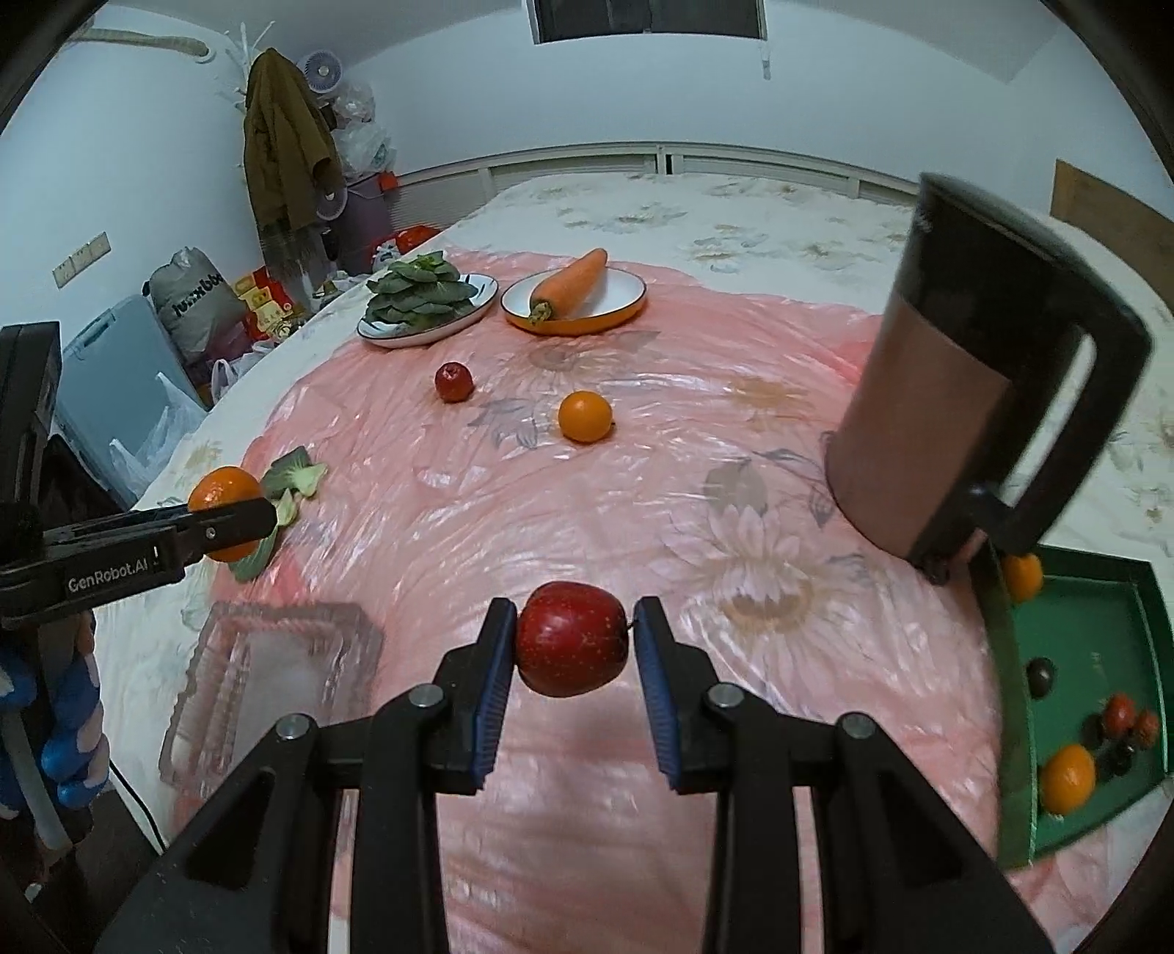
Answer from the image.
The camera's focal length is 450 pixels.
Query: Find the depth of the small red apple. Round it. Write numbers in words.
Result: Thirty-eight centimetres
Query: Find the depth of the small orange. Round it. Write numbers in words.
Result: Thirty-three centimetres
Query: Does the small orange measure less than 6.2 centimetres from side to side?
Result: Yes
